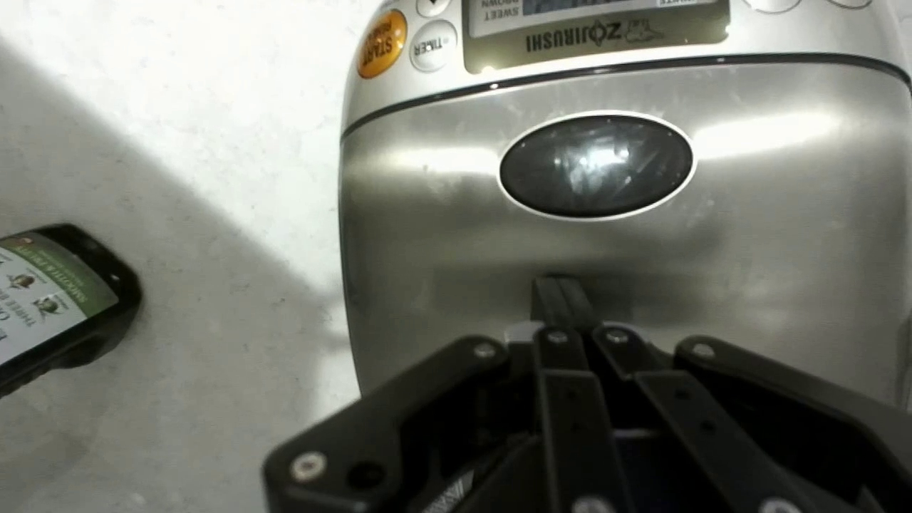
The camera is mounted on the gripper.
> Tell me the actual length of the dark oval inset. (Unit: inches) No need to be exact.
2
> From the camera's point of view, is the lid or the dark oval inset farther away?
lid
> How about the dark oval inset, does it exceed 0.7 inches across? Yes or no?
Yes.
> What depth does the camera see the control panel at (inches)? No need to be exact.
7
